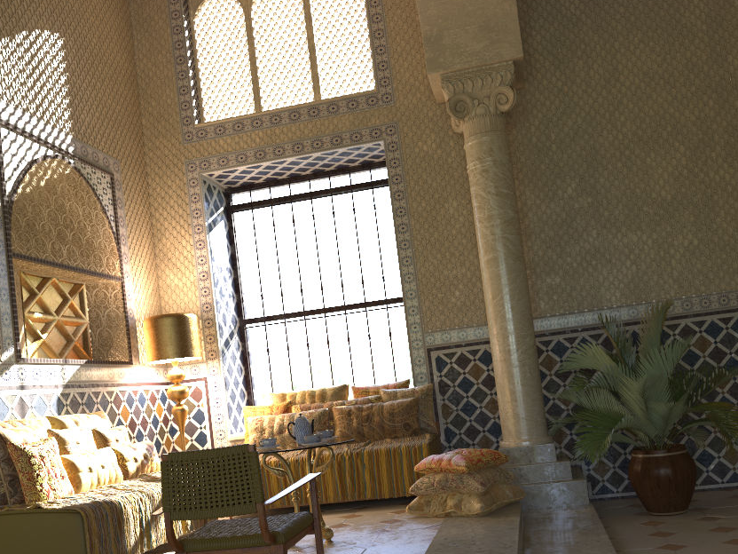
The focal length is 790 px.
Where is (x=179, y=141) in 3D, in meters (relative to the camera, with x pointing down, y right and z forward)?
(-2.03, -2.86, 12.08)

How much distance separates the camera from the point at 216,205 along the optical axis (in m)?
12.4

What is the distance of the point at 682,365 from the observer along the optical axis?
33.6 ft

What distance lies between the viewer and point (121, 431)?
9.16 metres

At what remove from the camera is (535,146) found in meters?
11.0

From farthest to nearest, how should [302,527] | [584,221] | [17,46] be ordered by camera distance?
1. [584,221]
2. [17,46]
3. [302,527]

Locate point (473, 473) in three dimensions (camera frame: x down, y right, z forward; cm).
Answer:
(210, 112, 827)

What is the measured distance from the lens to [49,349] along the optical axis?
932 cm

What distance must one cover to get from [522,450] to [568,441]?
3.80ft

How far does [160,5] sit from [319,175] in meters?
3.49

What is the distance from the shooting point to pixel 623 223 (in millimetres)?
10624

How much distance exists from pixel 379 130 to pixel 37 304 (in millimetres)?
5202

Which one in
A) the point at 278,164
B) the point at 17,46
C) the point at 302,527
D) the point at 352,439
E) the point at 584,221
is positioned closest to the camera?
the point at 302,527

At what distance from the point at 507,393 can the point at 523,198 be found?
2.81m

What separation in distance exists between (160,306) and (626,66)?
7.45 metres

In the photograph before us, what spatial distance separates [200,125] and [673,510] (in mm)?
8407

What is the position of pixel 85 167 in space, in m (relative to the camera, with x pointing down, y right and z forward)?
(-1.41, -3.68, 10.38)

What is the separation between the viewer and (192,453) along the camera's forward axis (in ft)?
15.5

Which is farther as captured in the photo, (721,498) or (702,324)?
(702,324)

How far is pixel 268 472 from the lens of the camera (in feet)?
32.2

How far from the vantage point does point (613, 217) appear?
10.7 meters

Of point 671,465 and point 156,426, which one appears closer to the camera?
point 671,465

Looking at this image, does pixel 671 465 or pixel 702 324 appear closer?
pixel 671 465
